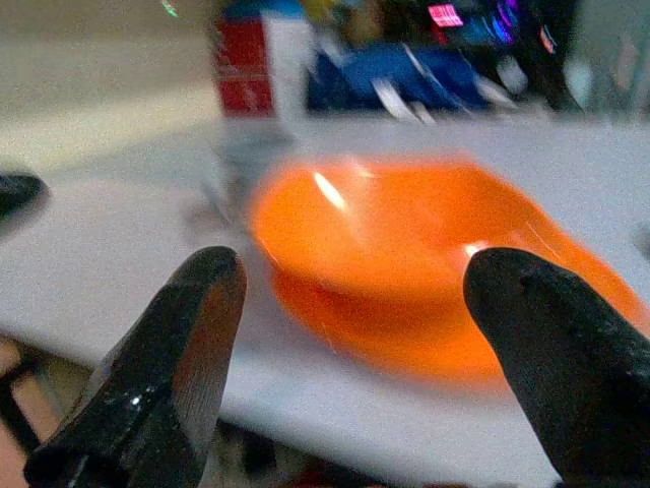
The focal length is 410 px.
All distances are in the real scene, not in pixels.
Euclidean distance the point at x=229, y=68 to the point at x=389, y=398 ... 922 mm
depth at the point at x=592, y=460 ... 63 mm
more distant of the point at x=344, y=221 / the point at x=229, y=68 ... the point at x=229, y=68
the point at x=376, y=456 observed depth ... 170 mm
the point at x=626, y=420 camera depth ... 57 mm
the point at x=634, y=340 range from camera ... 62 mm
the point at x=389, y=398 depth value ... 192 mm
est. distance the point at x=376, y=456 to the point at x=592, y=460 ... 122 mm
